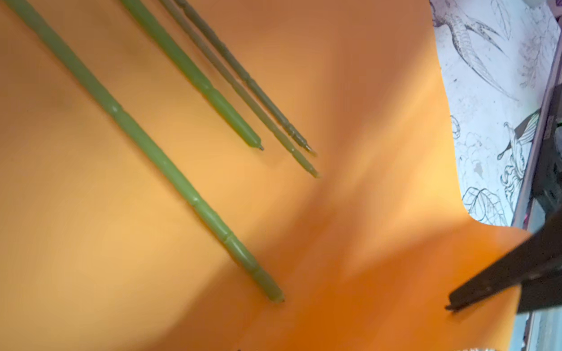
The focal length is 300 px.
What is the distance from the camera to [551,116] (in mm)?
317

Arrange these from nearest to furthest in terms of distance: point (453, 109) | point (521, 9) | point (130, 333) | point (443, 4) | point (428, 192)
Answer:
1. point (130, 333)
2. point (428, 192)
3. point (453, 109)
4. point (443, 4)
5. point (521, 9)

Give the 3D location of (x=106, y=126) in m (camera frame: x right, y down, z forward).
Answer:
(-0.062, -0.016, 0.122)

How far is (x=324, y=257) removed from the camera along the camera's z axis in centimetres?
14.6

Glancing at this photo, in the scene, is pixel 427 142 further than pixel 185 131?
Yes

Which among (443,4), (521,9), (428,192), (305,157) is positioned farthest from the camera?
(521,9)

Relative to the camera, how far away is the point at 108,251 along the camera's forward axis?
0.110 meters

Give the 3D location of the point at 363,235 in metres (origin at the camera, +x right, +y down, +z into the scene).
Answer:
(0.045, 0.031, 0.160)

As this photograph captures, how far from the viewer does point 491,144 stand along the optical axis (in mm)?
250

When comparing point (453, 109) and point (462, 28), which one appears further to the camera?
point (462, 28)

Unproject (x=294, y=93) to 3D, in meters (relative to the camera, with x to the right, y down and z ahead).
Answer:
(0.008, -0.040, 0.166)

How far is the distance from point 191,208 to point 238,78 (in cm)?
6.3

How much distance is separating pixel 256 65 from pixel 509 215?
0.236 meters

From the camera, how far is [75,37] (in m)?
0.126

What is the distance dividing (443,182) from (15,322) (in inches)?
8.86

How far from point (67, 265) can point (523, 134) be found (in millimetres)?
372

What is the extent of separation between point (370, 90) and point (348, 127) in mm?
35

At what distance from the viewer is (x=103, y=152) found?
0.119 metres

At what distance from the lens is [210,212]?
0.127m

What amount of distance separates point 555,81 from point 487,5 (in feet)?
0.509

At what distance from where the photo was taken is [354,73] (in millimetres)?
191

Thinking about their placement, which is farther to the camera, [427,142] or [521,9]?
[521,9]

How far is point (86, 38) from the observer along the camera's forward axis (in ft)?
0.420
